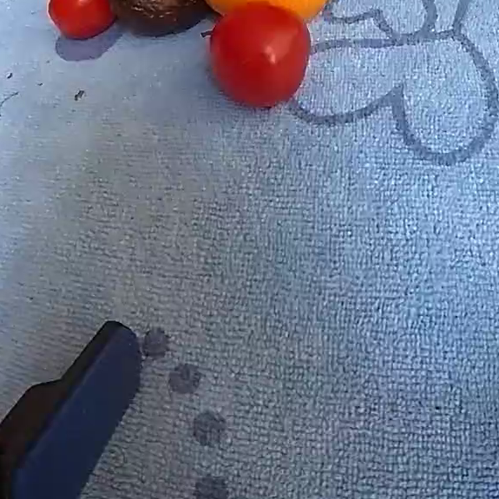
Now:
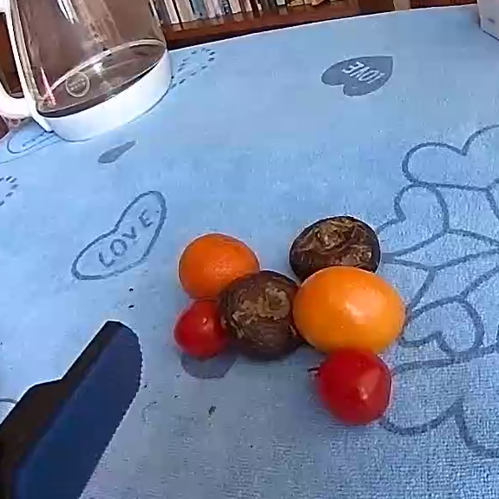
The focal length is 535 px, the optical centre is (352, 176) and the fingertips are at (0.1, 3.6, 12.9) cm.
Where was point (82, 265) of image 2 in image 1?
out of view
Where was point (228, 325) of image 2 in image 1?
out of view
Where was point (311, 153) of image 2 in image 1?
out of view
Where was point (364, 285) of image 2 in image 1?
out of view
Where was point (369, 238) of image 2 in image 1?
out of view
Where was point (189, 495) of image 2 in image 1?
[32, 202]
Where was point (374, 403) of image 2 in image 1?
[284, 73]
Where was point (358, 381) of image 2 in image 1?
[266, 41]
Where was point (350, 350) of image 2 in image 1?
[260, 4]
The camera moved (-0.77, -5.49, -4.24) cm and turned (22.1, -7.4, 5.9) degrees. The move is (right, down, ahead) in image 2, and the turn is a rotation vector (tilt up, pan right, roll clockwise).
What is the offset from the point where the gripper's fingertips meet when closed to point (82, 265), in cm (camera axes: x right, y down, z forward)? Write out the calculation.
In image 1: out of view, so can't triangulate
Depth by eye ≈ 30.7 cm
Right of the camera ≈ -17.2 cm
Down from the camera ≈ 5.6 cm
Offset = (right, down, depth) − fingertips = (-17.2, 5.6, 30.7) − (0.1, 3.6, 12.9) = (-17.3, 2.0, 17.8) cm
Would the fingertips close on that exact spot? no
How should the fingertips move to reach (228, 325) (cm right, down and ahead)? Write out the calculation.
In image 1: out of view, so can't triangulate
Depth by eye ≈ 21.7 cm
Right of the camera ≈ -5.3 cm
Down from the camera ≈ 6.3 cm
Offset = (right, down, depth) − fingertips = (-5.3, 6.3, 21.7) − (0.1, 3.6, 12.9) = (-5.4, 2.7, 8.8) cm
Would the fingertips close on that exact spot? no
